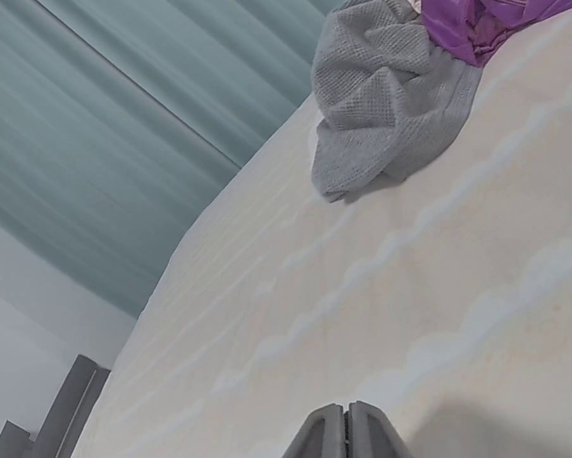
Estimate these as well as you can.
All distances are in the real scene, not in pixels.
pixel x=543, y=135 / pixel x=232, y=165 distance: 1567 mm
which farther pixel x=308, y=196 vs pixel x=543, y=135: pixel x=308, y=196
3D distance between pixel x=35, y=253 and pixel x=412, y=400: 2840 mm
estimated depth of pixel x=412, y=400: 109 mm
